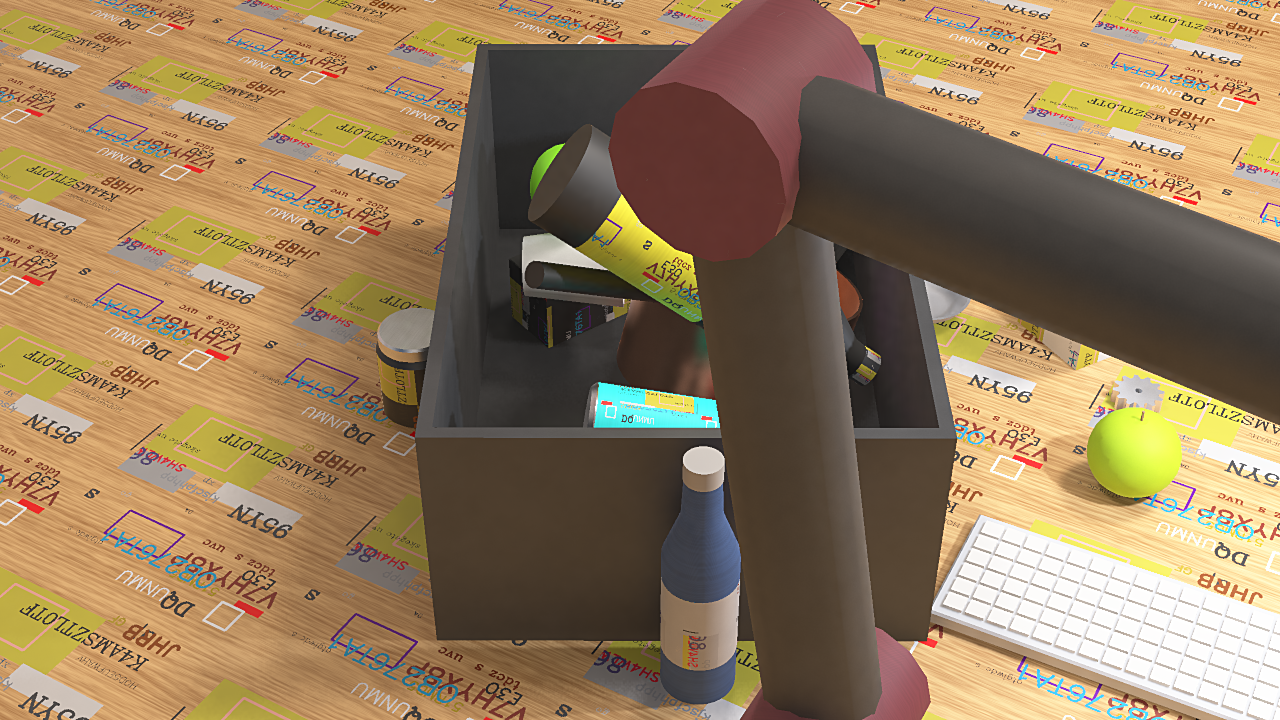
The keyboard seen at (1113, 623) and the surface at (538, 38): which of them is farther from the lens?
The surface at (538, 38).
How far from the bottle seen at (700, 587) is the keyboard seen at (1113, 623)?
Roughly 0.36 meters.
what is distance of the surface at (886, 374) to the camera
Roughly 1.58 meters.
